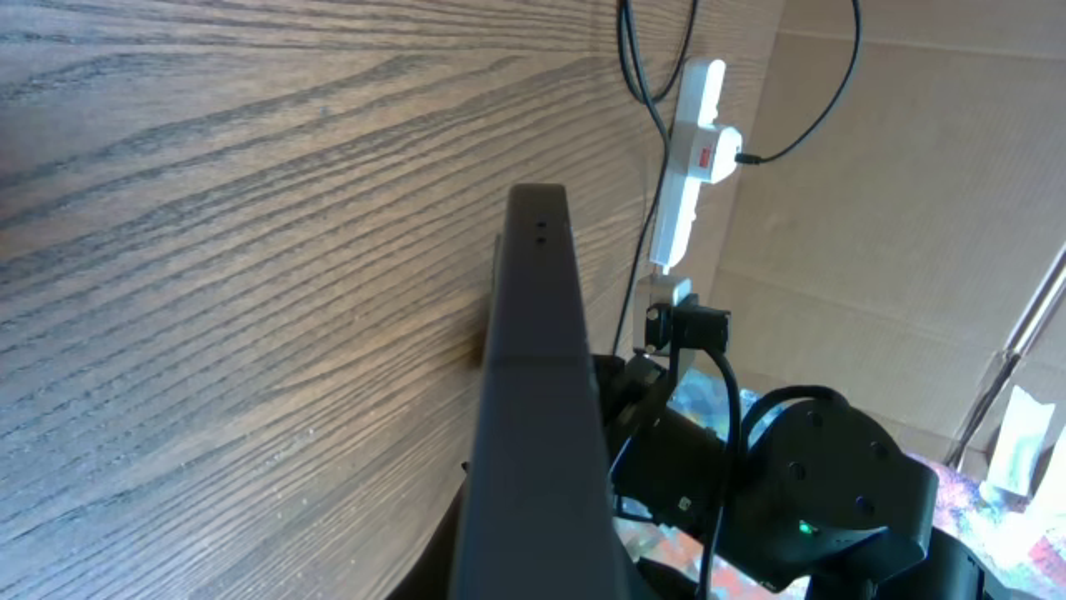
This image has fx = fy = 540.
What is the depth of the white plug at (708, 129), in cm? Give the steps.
Physical span ~ 19.2 cm
Edge pixels: (685, 251), (721, 61)
Apparent span = sqrt((721 - 685)**2 + (251 - 61)**2) = 193 px
Distance from the camera = focal length * physical span / apparent span = 540 * 19.2 / 193 = 53.7 cm
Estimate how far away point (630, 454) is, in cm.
29.7
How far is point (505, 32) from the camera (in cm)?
26.1
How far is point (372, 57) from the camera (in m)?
0.201
